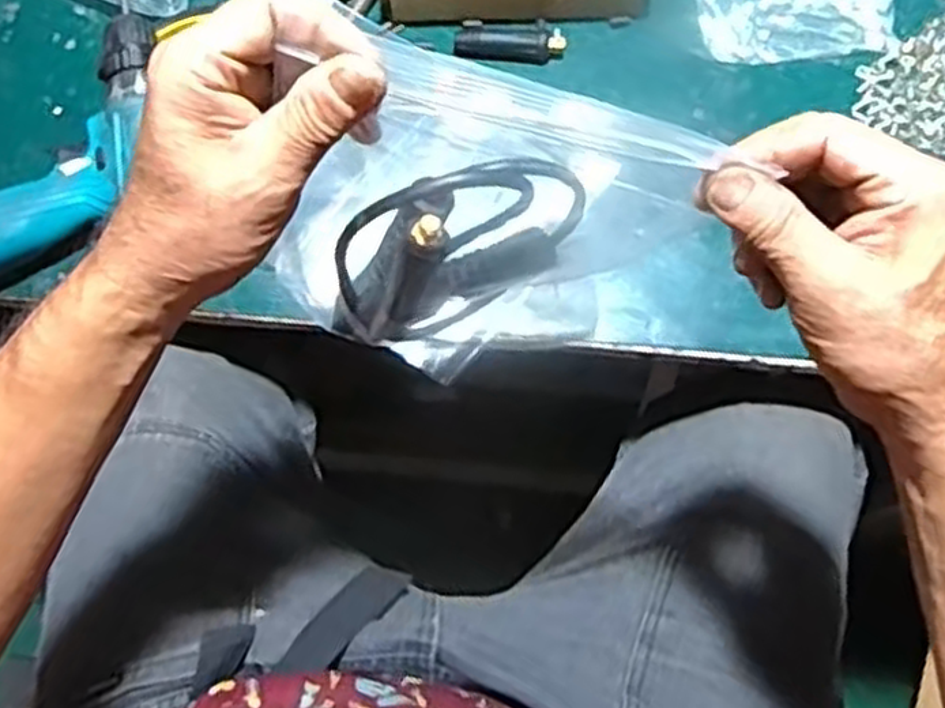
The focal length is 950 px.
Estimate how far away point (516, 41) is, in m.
0.70
